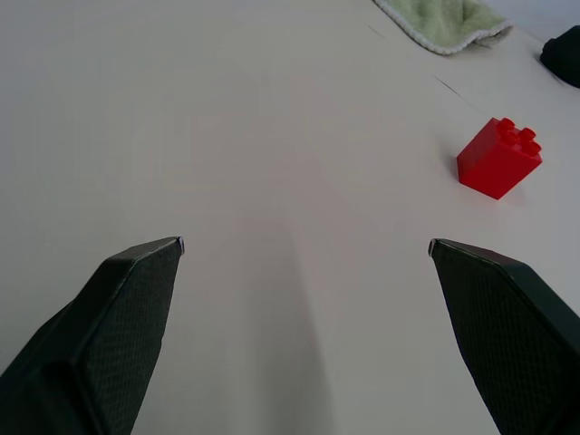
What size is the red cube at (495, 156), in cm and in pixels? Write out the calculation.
Actual size ≈ 4.2 cm
Edges: (475, 136), (520, 180)
Size in the image = sqrt((520 - 475)^2 + (180 - 136)^2) = 63 px
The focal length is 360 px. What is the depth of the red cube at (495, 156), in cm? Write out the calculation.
Depth = focal length * actual size / size in the image = 360 * 4.2 / 63 = 24.0 cm
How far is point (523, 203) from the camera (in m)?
0.254
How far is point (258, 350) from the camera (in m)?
0.131
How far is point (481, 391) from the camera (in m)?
0.075
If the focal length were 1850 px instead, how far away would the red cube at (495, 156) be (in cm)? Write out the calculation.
Depth = focal length * actual size / size in the image = 1850 * 4.2 / 63 = 123.3 cm
